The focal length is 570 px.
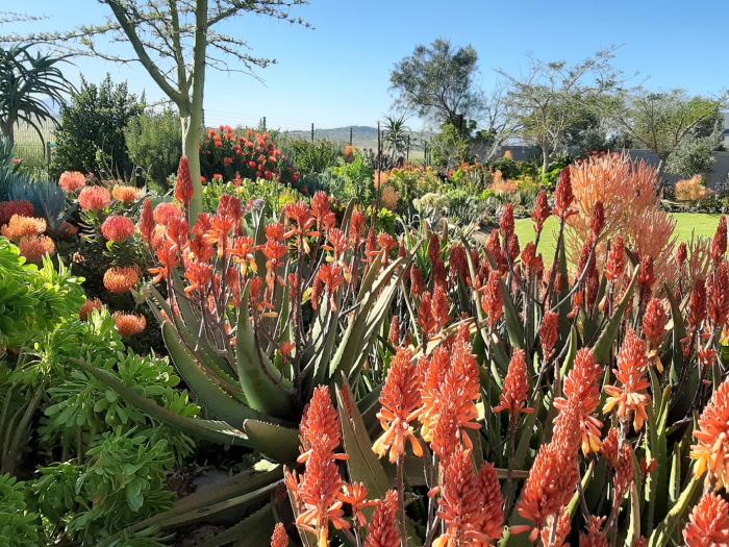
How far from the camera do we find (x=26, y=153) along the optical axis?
16.4m

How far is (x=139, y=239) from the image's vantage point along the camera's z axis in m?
3.81

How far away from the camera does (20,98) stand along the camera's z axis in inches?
597

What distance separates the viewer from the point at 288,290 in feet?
8.38

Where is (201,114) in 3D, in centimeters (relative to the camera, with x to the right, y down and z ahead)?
(-180, -176, 631)

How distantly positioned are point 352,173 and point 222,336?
476 inches

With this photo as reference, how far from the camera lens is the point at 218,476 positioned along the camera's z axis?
2.16 meters

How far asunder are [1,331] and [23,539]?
21.4 inches

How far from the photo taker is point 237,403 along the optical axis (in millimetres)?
1975

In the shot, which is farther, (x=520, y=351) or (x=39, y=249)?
(x=39, y=249)

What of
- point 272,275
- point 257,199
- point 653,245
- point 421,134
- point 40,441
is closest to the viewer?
point 40,441

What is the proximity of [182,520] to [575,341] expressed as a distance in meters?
1.33

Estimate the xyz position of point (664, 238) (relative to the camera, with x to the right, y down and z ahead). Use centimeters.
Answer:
(143, -17, 271)

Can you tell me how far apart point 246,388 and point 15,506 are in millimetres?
712

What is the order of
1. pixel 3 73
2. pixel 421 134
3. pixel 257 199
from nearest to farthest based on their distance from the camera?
pixel 257 199 → pixel 3 73 → pixel 421 134

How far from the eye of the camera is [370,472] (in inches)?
50.4

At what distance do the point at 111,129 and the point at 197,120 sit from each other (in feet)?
26.3

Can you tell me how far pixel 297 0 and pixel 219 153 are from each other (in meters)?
6.30

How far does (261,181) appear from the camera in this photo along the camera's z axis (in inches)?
356

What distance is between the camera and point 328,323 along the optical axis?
2.06 metres

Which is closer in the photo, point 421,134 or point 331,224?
point 331,224

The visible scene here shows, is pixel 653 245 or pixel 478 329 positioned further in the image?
pixel 653 245

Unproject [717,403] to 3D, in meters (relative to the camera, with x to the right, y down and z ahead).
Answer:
(0.45, 0.17, 0.73)
